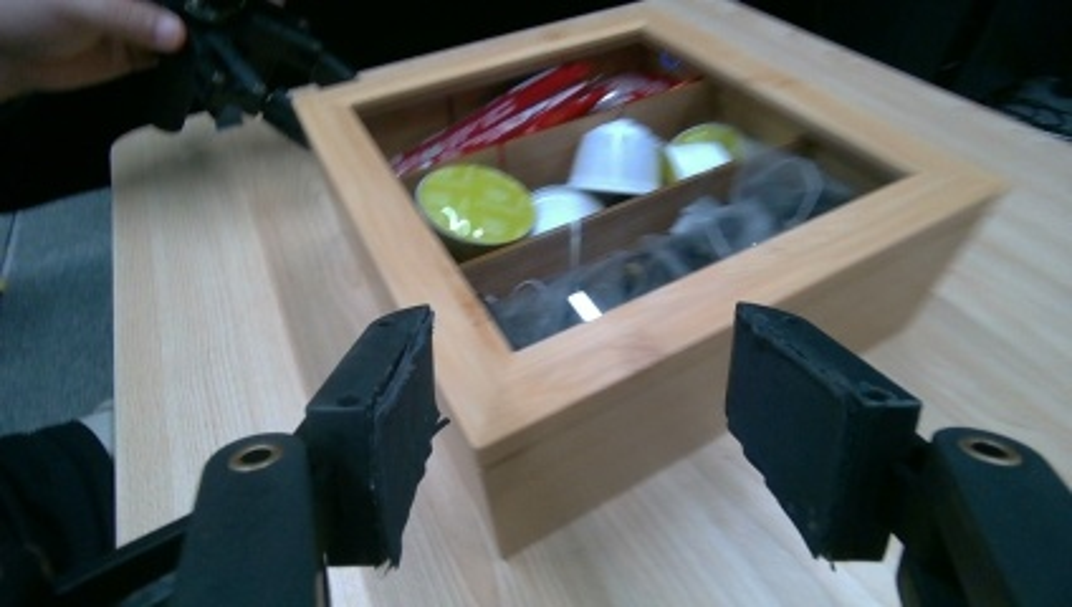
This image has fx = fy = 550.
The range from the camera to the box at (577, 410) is 16.0 centimetres.
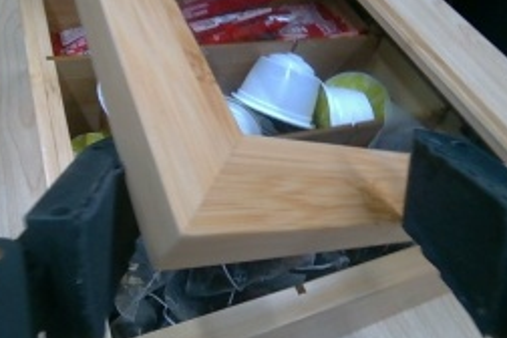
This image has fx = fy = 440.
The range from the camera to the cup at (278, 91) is 23.8 centimetres.
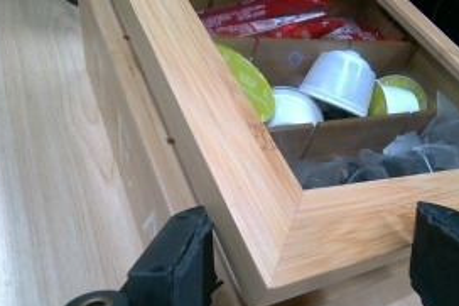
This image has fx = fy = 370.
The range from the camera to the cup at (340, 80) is 21.4 centimetres.
